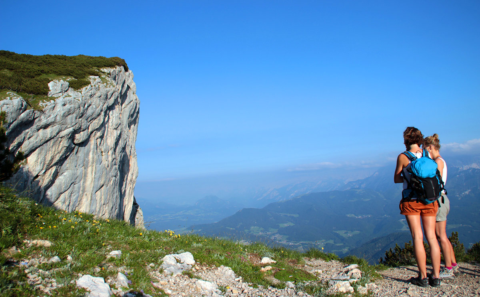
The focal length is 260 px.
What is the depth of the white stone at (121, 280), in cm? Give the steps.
Edge pixels: (119, 271), (119, 287)
Actual size ≈ 30.8 cm
Size in the image = 287 − 271 = 16 px
Depth = focal length × actual size / size in the image = 260 × 30.8 / 16 = 500.5 cm
